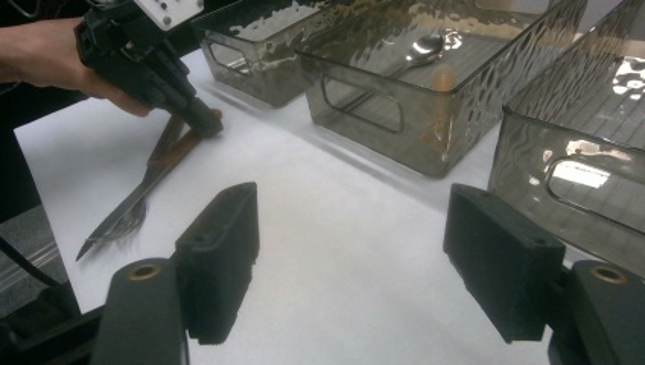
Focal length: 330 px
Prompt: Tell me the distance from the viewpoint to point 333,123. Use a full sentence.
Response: As far as I can tell, point 333,123 is 0.313 m from the camera.

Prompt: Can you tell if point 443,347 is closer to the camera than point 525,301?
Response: No.

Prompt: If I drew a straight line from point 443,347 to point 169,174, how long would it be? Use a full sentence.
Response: The distance from point 443,347 to point 169,174 is 0.274 m.

